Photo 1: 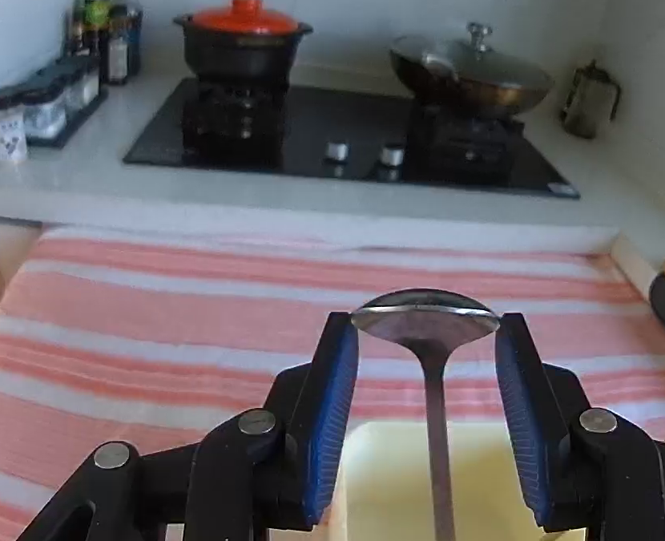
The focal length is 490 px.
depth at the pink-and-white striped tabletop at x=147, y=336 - 504 mm
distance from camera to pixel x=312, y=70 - 1075 mm
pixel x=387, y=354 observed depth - 529 mm
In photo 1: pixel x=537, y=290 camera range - 641 mm
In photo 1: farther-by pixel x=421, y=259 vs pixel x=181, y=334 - 161 mm
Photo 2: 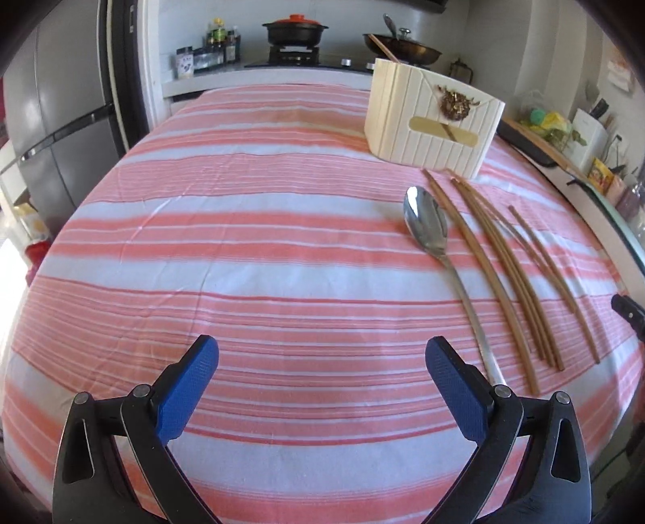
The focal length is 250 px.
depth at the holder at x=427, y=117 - 224 mm
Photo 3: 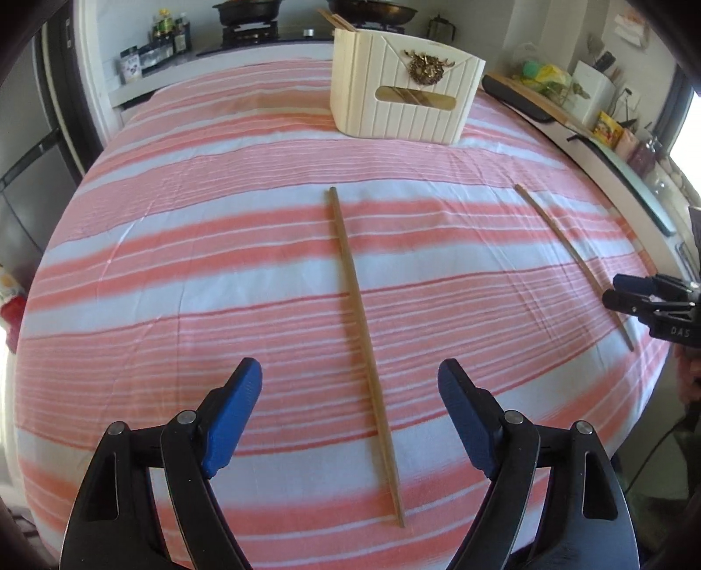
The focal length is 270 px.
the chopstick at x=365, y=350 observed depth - 143 mm
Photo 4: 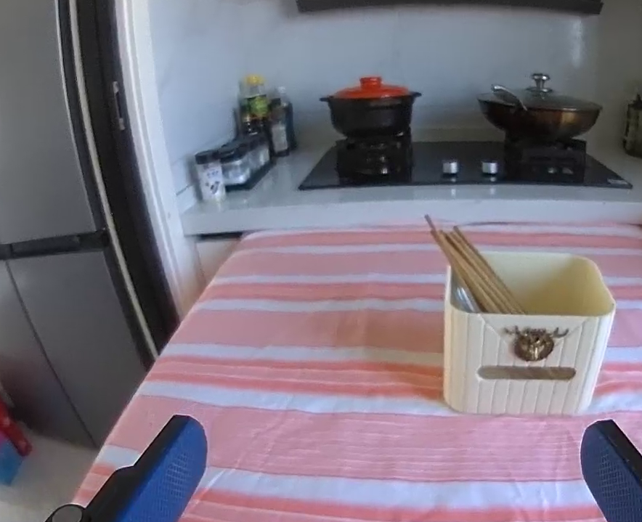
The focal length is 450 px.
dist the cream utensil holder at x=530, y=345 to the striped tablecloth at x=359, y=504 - 206 mm
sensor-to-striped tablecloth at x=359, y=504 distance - 342 mm
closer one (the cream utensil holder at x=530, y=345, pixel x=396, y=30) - The cream utensil holder at x=530, y=345
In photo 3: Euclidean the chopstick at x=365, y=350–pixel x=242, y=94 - 443 mm
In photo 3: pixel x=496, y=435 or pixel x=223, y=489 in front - Pixel x=496, y=435
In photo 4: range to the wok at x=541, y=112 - 866 mm
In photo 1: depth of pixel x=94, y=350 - 476 mm
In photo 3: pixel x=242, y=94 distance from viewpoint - 335 mm
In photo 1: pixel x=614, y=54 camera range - 961 mm
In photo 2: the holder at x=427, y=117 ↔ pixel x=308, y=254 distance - 211 mm
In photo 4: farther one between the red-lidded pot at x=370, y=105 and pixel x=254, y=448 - The red-lidded pot at x=370, y=105
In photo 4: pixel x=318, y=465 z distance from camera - 388 mm
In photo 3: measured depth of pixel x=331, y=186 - 213 mm
